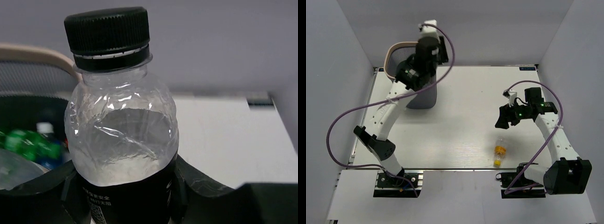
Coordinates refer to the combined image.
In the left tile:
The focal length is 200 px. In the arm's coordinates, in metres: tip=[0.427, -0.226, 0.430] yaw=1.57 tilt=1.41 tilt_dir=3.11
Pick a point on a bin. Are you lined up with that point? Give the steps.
Bin: pixel (20, 52)
Going straight down, the gripper lands at: (102, 214)
Gap right in the image ≈ -0.156 m
Gap up in the image ≈ 0.187 m
Image right, in the arm's axes = (cos(yaw), sin(yaw)) = (cos(1.57), sin(1.57)) = (0.001, 1.000)
Image up, in the arm's axes = (-sin(yaw), cos(yaw)) = (-1.000, 0.001)
Move = gap right * image right + gap up * image up = -0.156 * (0.001, 1.000) + 0.187 * (-1.000, 0.001) = (-0.187, -0.156) m
Goal = tip + move = (0.427, -0.226) + (-0.187, -0.156) = (0.240, -0.382) m
Distance to move = sqrt((-0.187)^2 + (-0.156)^2) = 0.244 m
Lined up (within 0.02 m)? 0.244 >= 0.02, so no
